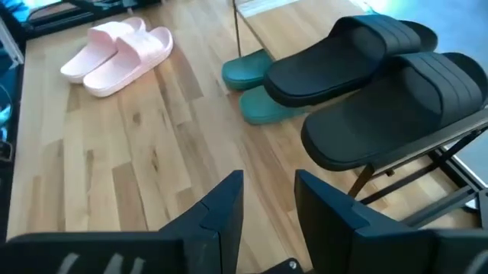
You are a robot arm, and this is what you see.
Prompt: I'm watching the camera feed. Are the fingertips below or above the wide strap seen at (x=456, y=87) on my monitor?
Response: below

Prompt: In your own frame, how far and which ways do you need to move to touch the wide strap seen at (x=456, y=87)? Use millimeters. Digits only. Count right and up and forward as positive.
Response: +213, +14, +168

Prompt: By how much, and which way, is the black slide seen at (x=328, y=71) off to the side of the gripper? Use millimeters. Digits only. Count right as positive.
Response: +96

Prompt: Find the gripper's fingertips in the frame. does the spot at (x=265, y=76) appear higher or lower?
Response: higher

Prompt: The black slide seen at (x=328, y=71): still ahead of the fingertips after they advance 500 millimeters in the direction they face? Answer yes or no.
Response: no

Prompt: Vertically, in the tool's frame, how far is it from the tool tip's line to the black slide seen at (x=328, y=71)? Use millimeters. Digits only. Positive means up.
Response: +24

